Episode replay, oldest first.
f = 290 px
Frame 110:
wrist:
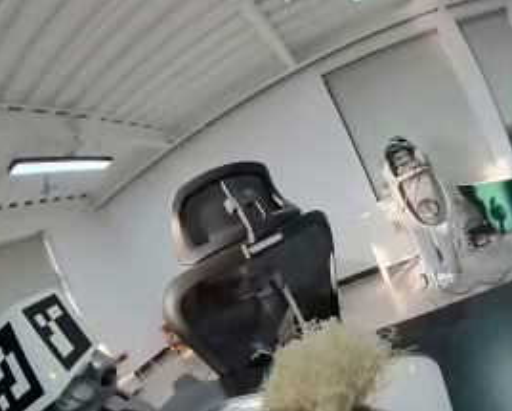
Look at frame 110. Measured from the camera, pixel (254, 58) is 3.28m away.
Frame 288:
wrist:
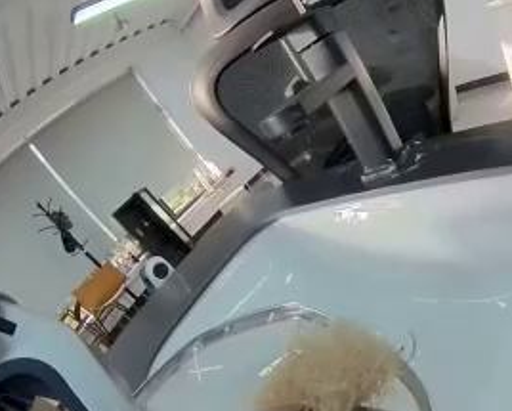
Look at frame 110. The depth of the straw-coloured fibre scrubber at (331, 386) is 0.08m.
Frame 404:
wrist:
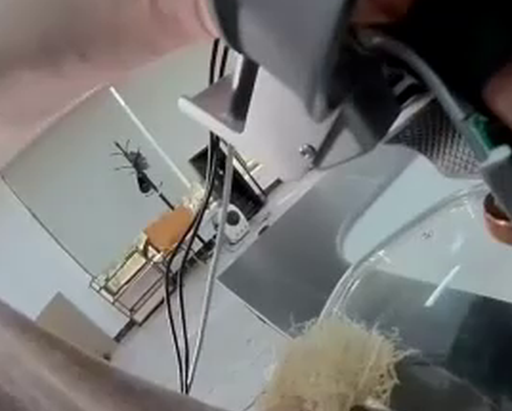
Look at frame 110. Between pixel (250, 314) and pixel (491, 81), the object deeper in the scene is pixel (491, 81).
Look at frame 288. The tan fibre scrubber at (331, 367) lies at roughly 0.08m from the camera.
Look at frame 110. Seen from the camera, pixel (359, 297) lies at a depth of 2.83m.
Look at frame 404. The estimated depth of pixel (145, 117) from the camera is 3.84m.
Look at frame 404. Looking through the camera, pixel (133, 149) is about 3.77m away.
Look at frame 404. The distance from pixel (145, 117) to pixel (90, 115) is 0.70m.
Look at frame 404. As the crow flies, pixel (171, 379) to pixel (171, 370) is 0.11m.
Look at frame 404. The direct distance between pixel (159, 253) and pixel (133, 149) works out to 1.34m.
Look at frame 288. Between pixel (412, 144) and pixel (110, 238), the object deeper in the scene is pixel (110, 238).
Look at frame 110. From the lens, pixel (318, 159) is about 3.57m away.
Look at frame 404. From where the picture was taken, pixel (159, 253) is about 3.52m away.
